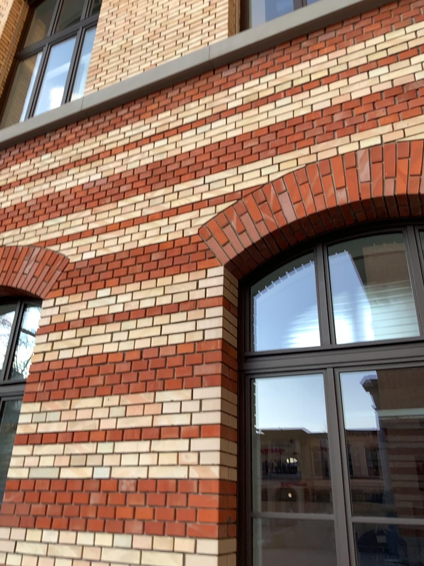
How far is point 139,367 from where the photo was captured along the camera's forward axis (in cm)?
299

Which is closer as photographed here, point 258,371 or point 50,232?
point 258,371

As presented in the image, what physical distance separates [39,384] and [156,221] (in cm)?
144

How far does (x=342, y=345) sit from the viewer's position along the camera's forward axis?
2758mm

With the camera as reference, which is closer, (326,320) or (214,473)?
(214,473)

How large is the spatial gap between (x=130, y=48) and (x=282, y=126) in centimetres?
212

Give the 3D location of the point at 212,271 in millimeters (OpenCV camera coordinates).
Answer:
(5, -33, 3018)

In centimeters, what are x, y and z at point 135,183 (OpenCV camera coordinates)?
(-61, -75, 374)

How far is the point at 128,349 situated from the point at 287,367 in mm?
1037

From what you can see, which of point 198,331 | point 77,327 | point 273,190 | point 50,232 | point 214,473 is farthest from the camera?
point 50,232

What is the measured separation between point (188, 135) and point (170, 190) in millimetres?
507

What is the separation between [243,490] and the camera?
2.76m

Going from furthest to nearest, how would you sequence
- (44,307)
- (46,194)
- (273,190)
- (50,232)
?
(46,194)
(50,232)
(44,307)
(273,190)

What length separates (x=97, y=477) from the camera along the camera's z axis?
279cm

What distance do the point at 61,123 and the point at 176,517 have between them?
3688 mm

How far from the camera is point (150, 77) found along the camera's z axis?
4121mm

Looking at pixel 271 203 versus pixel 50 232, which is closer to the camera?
pixel 271 203

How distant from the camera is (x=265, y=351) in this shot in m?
3.01

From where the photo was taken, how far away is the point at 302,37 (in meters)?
3.55

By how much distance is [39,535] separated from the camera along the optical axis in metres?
2.80

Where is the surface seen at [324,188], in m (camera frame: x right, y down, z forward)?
(0.71, -0.56, 2.94)

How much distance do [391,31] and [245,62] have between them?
1104 mm

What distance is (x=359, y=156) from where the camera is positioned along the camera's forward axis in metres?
2.91
